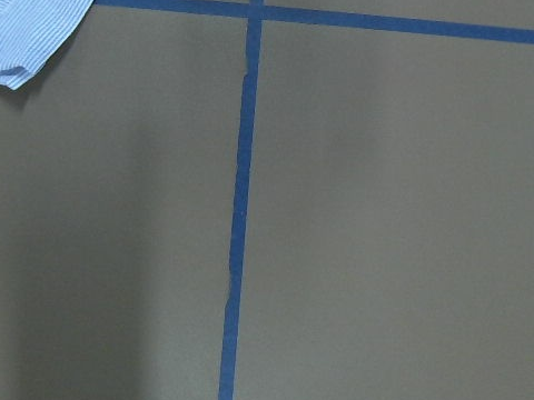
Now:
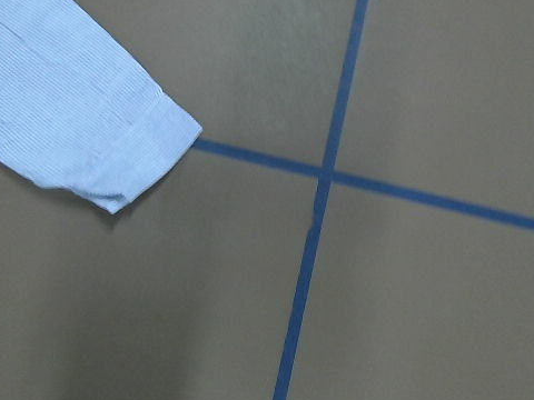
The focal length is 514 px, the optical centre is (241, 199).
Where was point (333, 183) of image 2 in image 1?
[264, 21]
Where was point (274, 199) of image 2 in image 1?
[200, 49]
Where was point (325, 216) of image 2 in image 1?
[260, 59]
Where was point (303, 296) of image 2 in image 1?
[247, 151]
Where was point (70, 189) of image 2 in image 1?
out of view
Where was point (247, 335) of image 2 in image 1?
[192, 202]
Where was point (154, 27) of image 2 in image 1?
out of view
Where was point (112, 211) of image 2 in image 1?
[14, 87]
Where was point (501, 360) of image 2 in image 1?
[468, 187]
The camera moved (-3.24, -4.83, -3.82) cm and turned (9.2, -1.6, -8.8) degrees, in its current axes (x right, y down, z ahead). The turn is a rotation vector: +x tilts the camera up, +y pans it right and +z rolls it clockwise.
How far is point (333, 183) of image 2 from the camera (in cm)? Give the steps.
Match in image 1: (264, 21)
Lens distortion: small
With the camera's turn undone = (264, 21) rotated by (-9.2, 1.6, 8.8) degrees = (297, 115)
Disparity in y = 115 − 183 = -68 px
Pixels from centre = 115 − 199 = -84 px
Depth = (focal length × move down − pixels from centre × move ahead) ÷ disparity = (514 × (-4.83) − (-84) × (-3.82)) ÷ (-68) = (-2482.62 − 320.88) ÷ (-68) = -2803.5 ÷ (-68) = 41.2 cm
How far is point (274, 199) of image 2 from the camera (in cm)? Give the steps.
Match in image 1: (200, 49)
Lens distortion: small
With the camera's turn undone = (200, 49) rotated by (-9.2, 1.6, 8.8) degrees = (232, 132)
Disparity in y = 132 − 199 = -67 px
Pixels from centre = 132 − 199 = -67 px
Depth = (focal length × move down − pixels from centre × move ahead) ÷ disparity = (514 × (-4.83) − (-67) × (-3.82)) ÷ (-67) = (-2482.62 − 255.94) ÷ (-67) = -2738.56 ÷ (-67) = 40.9 cm
